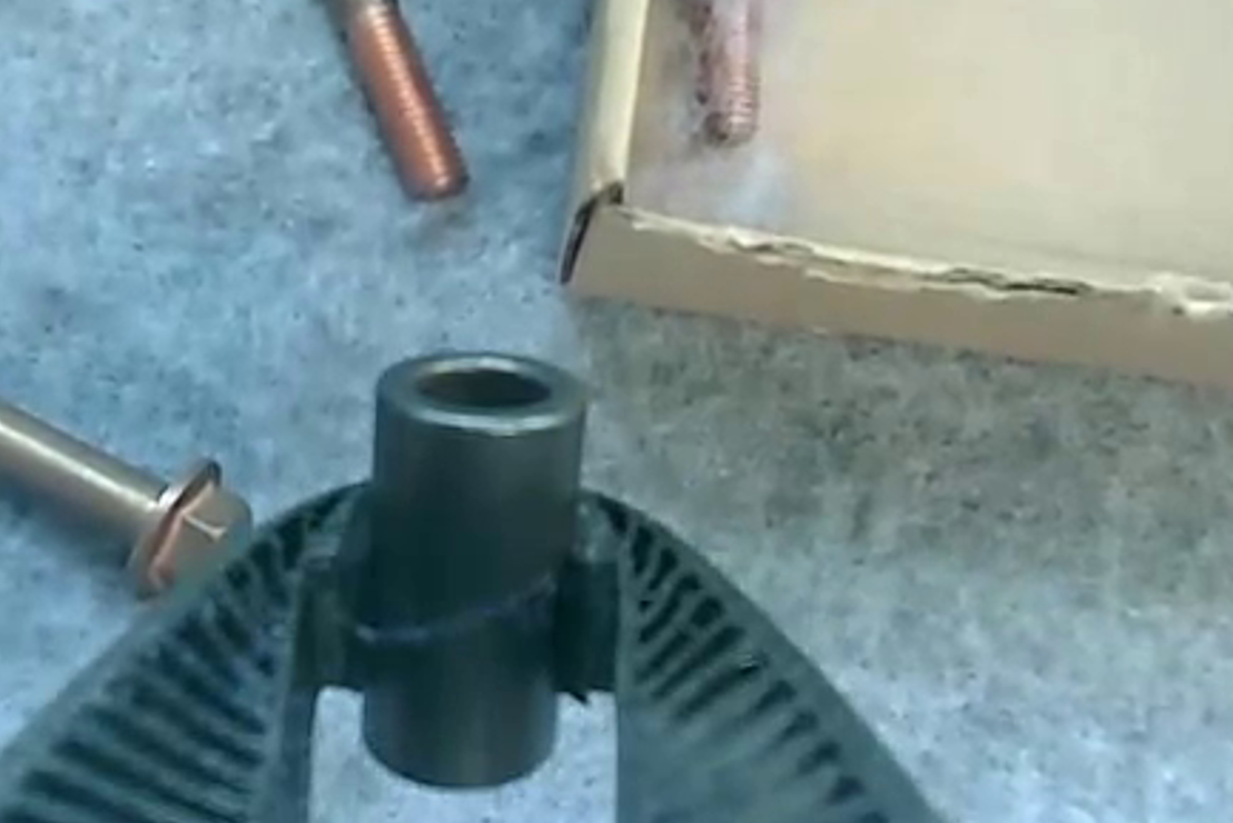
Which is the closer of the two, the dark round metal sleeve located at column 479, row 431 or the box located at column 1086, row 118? the dark round metal sleeve
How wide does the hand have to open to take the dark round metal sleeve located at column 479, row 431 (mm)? approx. 17 millimeters
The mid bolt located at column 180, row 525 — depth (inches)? approx. 6.7 inches
